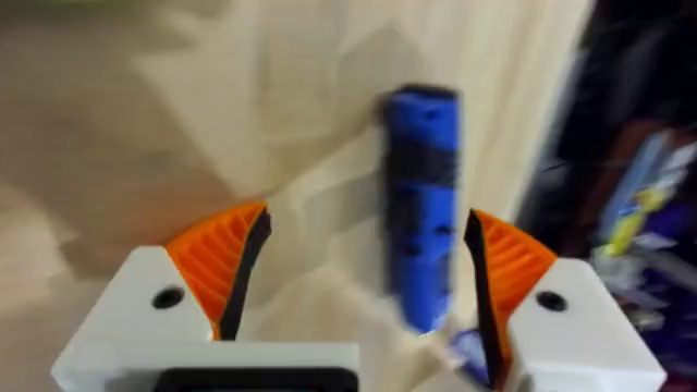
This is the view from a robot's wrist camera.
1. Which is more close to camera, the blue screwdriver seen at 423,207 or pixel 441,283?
the blue screwdriver seen at 423,207
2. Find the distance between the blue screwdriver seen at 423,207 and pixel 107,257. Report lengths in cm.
16.4 centimeters
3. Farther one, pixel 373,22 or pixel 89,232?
pixel 373,22
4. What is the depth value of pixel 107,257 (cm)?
16.2 centimeters
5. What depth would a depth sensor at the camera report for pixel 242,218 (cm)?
18.1 centimeters
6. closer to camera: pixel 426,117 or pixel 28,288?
pixel 28,288
